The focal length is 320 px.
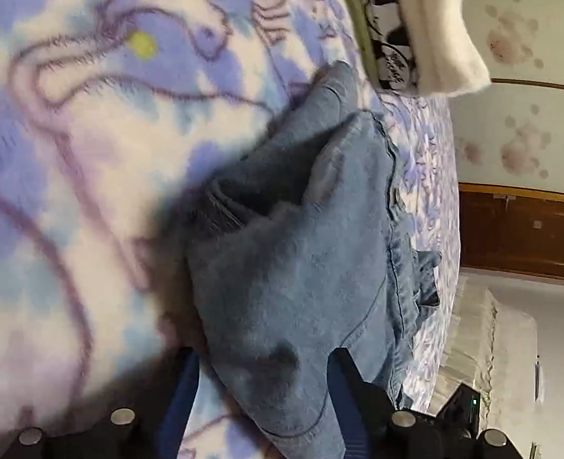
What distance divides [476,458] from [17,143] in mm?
139

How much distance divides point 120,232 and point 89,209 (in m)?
0.01

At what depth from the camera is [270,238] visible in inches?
4.26

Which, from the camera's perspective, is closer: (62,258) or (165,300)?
(62,258)

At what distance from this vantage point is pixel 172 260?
0.10 m

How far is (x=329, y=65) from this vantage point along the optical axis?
0.20 m

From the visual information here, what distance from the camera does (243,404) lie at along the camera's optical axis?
122mm

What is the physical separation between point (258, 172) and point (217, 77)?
4.3cm

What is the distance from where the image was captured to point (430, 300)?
424mm

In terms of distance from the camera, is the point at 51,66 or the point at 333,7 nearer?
the point at 51,66

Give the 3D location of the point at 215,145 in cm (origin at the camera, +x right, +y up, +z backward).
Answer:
(-2.5, 3.2, -11.8)

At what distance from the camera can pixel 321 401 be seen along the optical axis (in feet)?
0.46

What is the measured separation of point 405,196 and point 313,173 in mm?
285

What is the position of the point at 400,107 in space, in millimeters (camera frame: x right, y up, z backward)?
(151, 158, -372)

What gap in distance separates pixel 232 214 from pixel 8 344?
0.267 feet

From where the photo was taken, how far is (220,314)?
10.4cm

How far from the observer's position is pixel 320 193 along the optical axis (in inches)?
4.95

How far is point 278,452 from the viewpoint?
17.3cm

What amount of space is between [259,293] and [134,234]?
0.04m

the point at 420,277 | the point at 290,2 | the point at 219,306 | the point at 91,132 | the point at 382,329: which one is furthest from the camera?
the point at 420,277

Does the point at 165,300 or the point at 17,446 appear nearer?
the point at 17,446

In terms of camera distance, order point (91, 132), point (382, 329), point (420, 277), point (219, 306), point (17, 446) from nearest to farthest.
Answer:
point (17, 446) → point (91, 132) → point (219, 306) → point (382, 329) → point (420, 277)

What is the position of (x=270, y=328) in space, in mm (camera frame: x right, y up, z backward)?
(-4, -35, -111)
